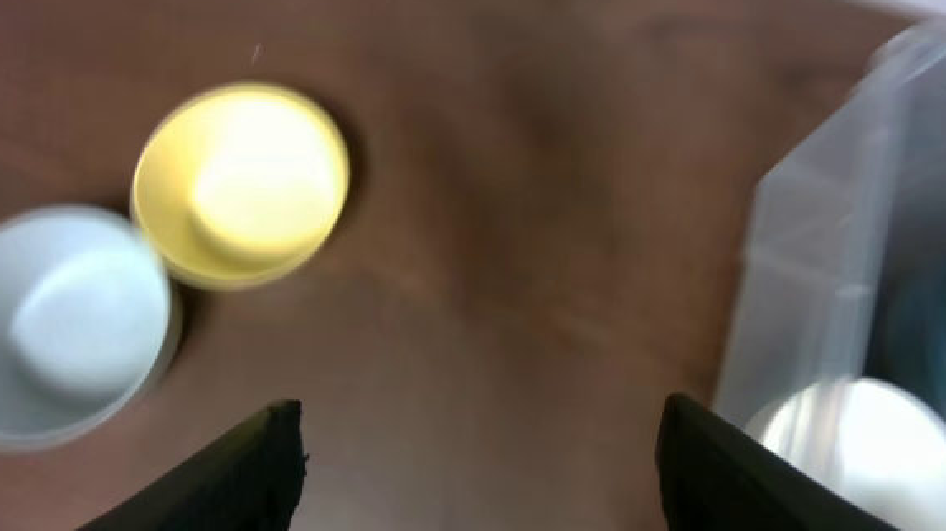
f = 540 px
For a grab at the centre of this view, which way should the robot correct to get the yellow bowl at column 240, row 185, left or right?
left
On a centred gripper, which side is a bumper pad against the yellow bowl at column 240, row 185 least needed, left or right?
right
